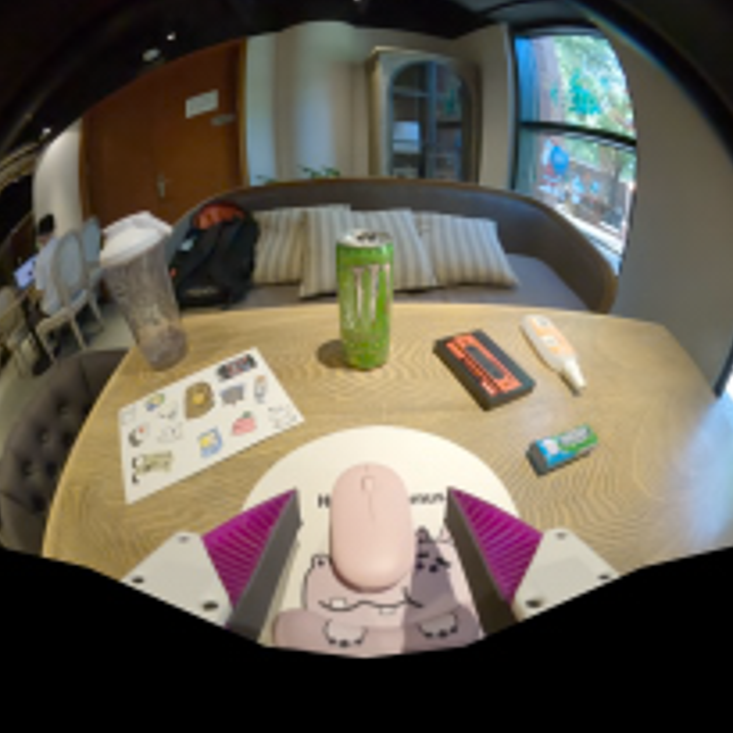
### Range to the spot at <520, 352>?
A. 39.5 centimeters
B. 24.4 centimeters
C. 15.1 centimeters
A

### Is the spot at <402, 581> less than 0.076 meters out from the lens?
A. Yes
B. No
B

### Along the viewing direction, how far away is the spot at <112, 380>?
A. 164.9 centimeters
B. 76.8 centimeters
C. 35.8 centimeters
C

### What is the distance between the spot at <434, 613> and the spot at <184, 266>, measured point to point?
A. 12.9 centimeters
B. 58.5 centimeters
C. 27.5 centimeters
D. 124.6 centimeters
D

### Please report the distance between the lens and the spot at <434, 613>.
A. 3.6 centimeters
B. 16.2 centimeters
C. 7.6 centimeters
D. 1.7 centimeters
B

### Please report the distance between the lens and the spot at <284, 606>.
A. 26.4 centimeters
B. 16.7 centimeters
B

